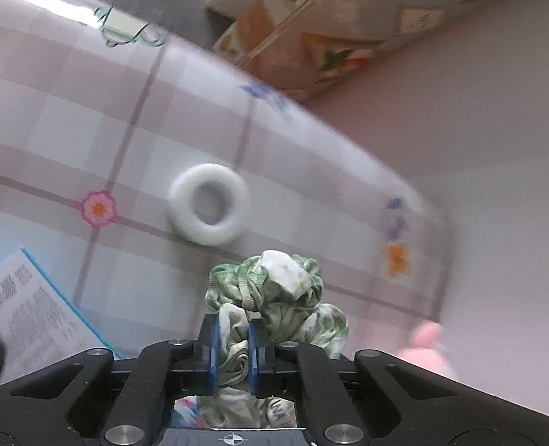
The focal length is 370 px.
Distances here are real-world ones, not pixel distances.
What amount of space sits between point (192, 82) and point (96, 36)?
7.0 centimetres

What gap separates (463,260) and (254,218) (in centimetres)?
24.8

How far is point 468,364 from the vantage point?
0.31 meters

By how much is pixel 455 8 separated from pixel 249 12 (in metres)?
0.34

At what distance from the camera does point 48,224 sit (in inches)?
6.68

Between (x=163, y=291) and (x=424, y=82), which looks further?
(x=424, y=82)

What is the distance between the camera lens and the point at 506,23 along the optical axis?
14.16 inches

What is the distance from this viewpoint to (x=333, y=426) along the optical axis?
0.06 m

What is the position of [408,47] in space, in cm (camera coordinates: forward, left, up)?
(50.6, -21.3, 27.1)

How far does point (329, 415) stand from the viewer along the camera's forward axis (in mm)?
64

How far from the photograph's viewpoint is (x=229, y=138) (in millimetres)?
234

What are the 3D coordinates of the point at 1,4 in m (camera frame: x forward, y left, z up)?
(0.158, 0.169, 0.146)

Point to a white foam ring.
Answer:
(209,204)

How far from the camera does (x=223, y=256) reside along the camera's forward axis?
0.737ft

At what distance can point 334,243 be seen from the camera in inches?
10.78

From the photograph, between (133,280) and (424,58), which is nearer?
(133,280)

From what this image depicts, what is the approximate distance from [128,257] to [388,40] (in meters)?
0.44

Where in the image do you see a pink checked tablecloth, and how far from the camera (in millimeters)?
[11, 112], 162 millimeters

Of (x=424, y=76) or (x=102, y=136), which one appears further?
(x=424, y=76)
